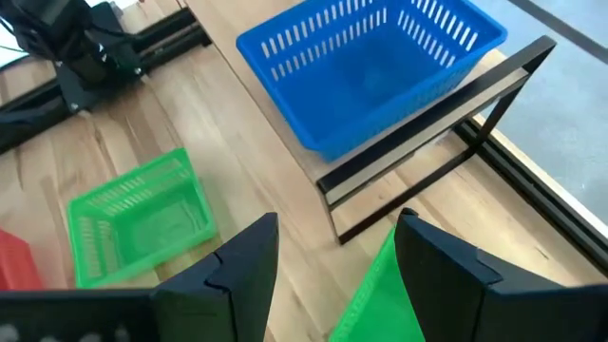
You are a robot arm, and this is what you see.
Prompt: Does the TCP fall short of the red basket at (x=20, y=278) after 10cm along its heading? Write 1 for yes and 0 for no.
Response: 1

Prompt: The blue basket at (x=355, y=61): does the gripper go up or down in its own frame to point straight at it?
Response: Up

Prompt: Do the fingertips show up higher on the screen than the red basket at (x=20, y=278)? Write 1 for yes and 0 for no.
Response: 1

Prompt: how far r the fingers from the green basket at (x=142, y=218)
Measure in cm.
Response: 37.8cm

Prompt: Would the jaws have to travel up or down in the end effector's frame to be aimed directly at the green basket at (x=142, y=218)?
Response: Down

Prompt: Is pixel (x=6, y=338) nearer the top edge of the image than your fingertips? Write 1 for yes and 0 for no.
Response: 0

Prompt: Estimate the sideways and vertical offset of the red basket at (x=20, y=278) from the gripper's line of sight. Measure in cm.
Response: 35.1cm left; 18.7cm down

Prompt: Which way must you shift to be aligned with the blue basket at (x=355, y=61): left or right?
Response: Right

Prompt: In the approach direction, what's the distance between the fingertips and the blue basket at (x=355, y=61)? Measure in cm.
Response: 20.1cm

